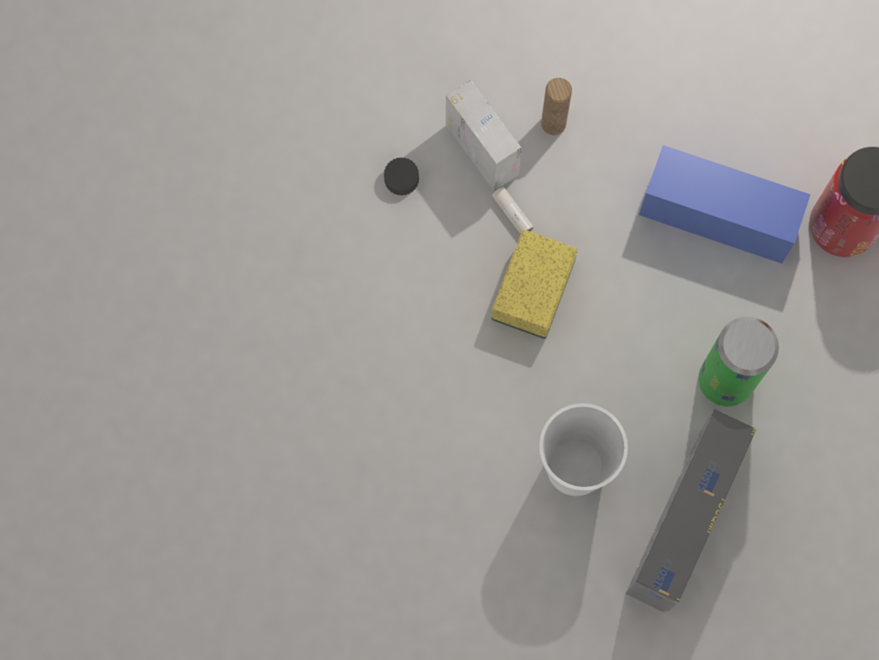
depth of the cap at column 401, row 176
Measure in m. Roughly is fine. Tell me briefly.
About 1.7 m from the camera.
depth of the cylinder at column 556, row 105
Measure in m. Roughly is fine. Tell me briefly.
About 1.6 m from the camera.
depth of the sponge at column 534, row 284
Measure in m. Roughly is fine. Tell me briefly.
About 1.6 m from the camera.
depth of the surface at column 101, row 639
Measure in m. Roughly is fine. Tell me briefly.
About 1.6 m from the camera.
depth of the can at column 738, row 361
Measure in m. Roughly is fine. Tell me briefly.
About 1.5 m from the camera.
depth of the surface at column 174, row 477
Measure in m. Roughly is fine. Tell me briefly.
About 1.6 m from the camera.
